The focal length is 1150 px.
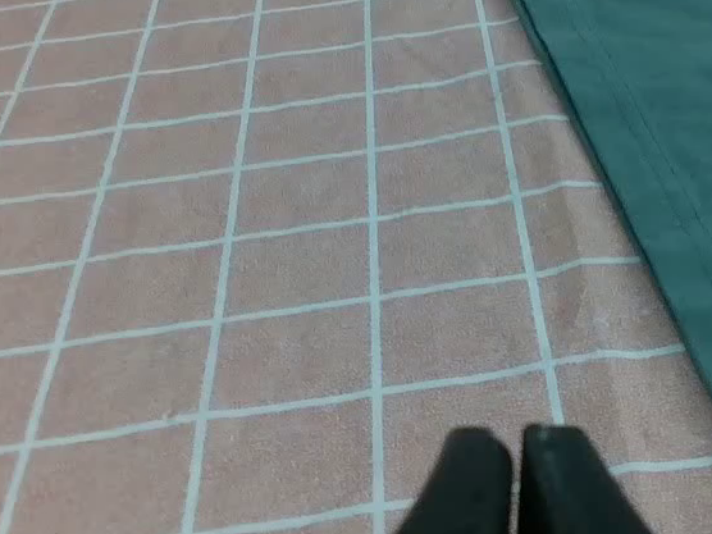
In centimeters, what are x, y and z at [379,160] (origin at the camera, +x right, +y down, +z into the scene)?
(0.8, -3.8, 40.9)

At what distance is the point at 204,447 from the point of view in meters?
0.320

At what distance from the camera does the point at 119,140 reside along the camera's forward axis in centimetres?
44.9

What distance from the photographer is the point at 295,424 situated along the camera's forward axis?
319 mm

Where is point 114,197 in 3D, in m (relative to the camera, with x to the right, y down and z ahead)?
(-0.084, -0.025, 0.420)

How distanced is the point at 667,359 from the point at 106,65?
11.29 inches

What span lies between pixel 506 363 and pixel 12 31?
1.041 feet

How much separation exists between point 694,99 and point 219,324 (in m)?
0.183

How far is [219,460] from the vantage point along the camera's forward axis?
0.315 meters

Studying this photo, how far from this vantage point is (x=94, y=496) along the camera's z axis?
0.314 metres

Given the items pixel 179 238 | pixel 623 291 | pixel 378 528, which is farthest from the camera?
pixel 179 238

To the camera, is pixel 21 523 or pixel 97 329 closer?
pixel 21 523

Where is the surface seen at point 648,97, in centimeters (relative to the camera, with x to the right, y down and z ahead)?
(10.5, -6.1, 40.6)

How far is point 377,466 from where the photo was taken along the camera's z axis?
303 millimetres

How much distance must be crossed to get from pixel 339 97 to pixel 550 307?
0.149 meters

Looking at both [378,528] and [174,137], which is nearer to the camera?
[378,528]

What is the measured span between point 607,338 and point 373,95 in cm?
16.3

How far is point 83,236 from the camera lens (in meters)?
0.406

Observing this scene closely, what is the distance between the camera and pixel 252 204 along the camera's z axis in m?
0.403

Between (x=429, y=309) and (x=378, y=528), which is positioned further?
(x=429, y=309)

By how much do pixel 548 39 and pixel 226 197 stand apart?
0.469ft

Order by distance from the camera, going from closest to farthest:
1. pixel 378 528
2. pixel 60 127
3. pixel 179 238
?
pixel 378 528
pixel 179 238
pixel 60 127

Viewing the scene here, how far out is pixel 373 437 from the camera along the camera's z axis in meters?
0.311
